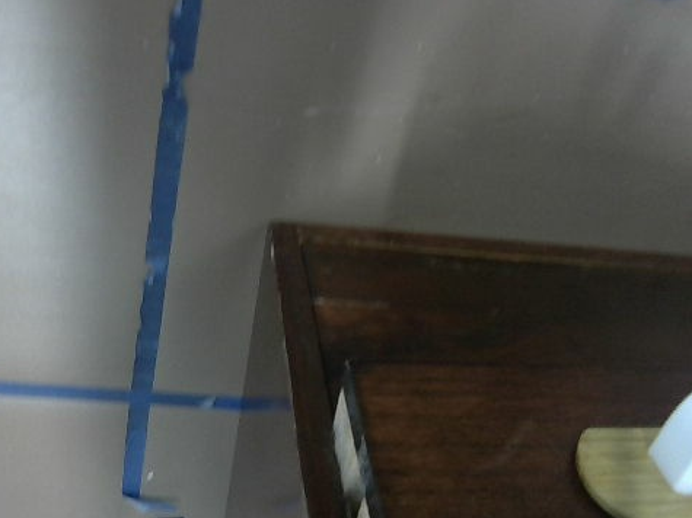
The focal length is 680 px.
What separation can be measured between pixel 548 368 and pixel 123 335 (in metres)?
0.191

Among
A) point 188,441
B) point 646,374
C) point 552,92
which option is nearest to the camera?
point 646,374

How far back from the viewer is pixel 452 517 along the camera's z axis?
6.36 inches

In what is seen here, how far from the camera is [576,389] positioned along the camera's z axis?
0.215 m

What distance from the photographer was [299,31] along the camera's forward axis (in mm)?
246

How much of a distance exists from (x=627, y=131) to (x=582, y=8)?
2.38 inches

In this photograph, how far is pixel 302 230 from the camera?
11.15 inches

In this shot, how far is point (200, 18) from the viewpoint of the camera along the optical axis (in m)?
0.238

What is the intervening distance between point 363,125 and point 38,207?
0.133 m

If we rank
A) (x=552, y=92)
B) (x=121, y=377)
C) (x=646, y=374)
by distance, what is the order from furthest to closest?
(x=121, y=377), (x=552, y=92), (x=646, y=374)

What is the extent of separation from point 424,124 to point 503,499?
0.511 ft

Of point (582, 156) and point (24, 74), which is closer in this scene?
point (24, 74)

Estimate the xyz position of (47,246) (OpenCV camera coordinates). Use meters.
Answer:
(-0.124, -0.005, 0.279)

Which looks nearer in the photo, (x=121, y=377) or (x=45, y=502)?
(x=121, y=377)

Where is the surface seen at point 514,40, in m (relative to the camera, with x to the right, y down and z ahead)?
(0.064, -0.083, 0.261)

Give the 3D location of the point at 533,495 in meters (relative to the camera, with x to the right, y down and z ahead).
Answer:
(0.049, 0.061, 0.173)

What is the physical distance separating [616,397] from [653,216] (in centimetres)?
13.4

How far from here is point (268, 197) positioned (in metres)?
0.282

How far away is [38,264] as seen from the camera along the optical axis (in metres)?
0.283

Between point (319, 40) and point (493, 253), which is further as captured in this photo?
point (493, 253)

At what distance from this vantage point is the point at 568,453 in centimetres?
18.9

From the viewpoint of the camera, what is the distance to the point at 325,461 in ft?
0.575

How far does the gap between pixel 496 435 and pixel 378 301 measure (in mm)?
72
